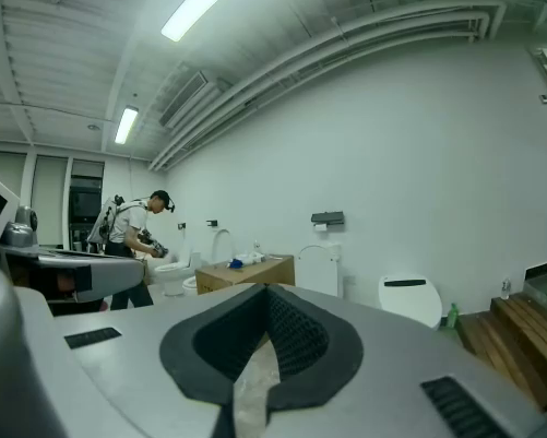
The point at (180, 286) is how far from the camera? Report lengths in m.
2.257 m.

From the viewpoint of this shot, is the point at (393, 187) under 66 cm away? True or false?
False.

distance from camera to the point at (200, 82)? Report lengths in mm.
1415 mm.

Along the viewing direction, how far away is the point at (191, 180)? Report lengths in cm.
296.6 cm.

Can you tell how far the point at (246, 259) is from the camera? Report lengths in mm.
1621 mm.

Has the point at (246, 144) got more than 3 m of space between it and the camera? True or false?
False.

